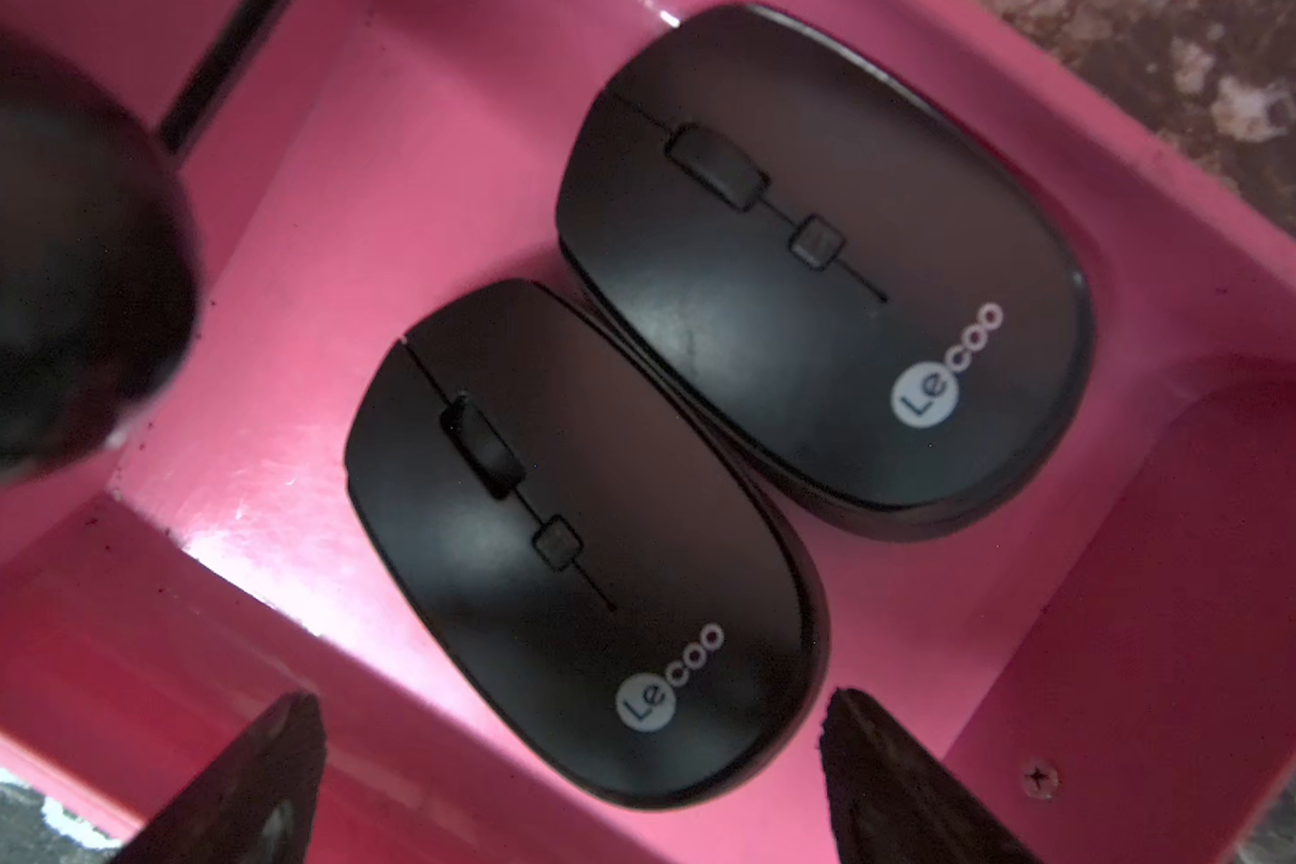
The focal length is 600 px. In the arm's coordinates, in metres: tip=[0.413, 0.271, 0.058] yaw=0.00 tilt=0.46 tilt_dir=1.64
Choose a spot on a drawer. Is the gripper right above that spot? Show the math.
Drawer: at (1244, 586)
Spot straight below the gripper: (570, 710)
Gap right in the picture ~ 0.111 m
Gap up in the picture ~ 0.019 m
Picture right, in the arm's axes = (cos(yaw), sin(yaw)) = (cos(0.00), sin(0.00)) = (1.000, 0.000)
Picture up, in the arm's axes = (-sin(yaw), cos(yaw)) = (0.000, 1.000)
Move = gap right * picture right + gap up * picture up = 0.111 * (1.000, 0.000) + 0.019 * (0.000, 1.000) = (0.111, 0.019) m
Target = tip + move = (0.413, 0.271) + (0.111, 0.019) = (0.524, 0.290) m
Length of the move = sqrt(0.111**2 + 0.019**2) = 0.113 m
Lined up (within 0.02 m)? 0.113 >= 0.02, so no
